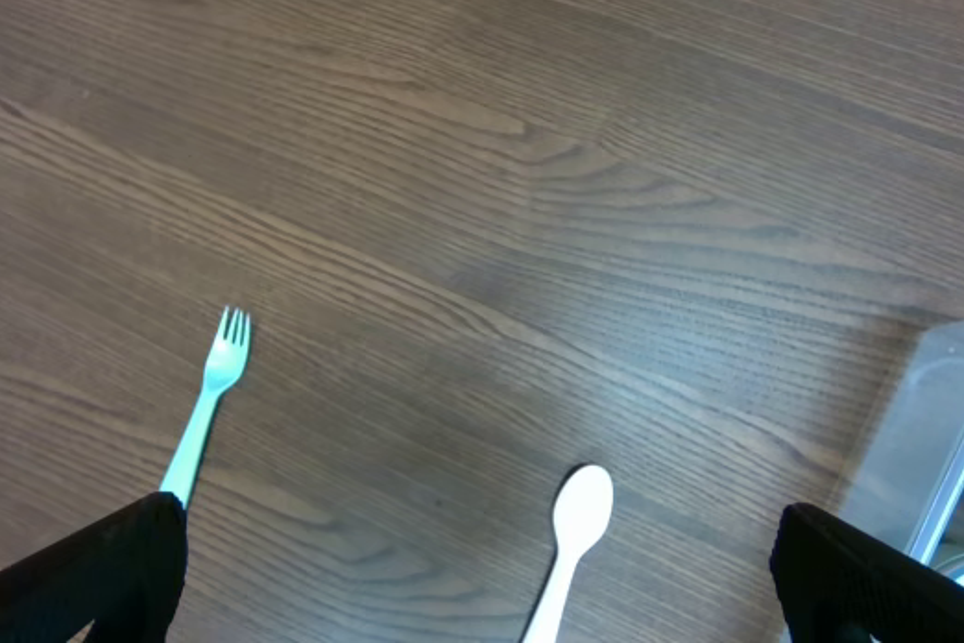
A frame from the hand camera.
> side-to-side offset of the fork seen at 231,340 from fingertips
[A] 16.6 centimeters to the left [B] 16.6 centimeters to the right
[A]
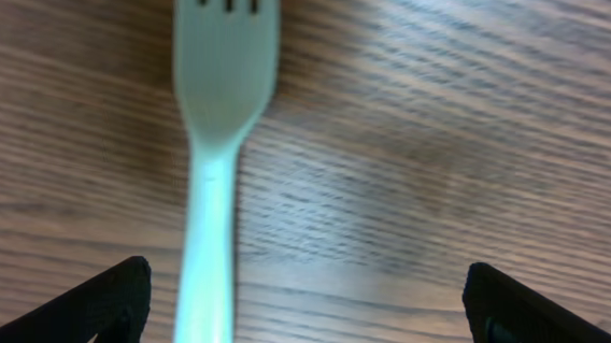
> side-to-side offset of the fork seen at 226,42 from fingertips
2.0 centimeters to the left
